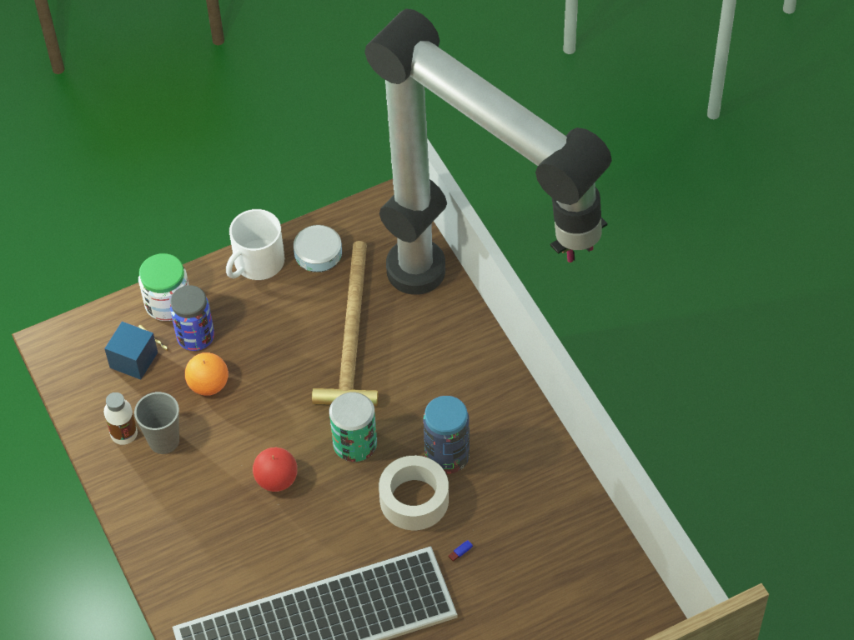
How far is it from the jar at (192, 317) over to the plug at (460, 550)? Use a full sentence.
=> distance from the jar at (192, 317) to the plug at (460, 550) is roughly 0.61 m
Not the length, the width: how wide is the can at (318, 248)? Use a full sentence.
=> Measured across, the can at (318, 248) comes to 0.08 m.
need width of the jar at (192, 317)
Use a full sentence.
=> For the jar at (192, 317), the width is 0.06 m.
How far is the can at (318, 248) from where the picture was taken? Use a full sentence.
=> The can at (318, 248) is at a depth of 3.66 m.
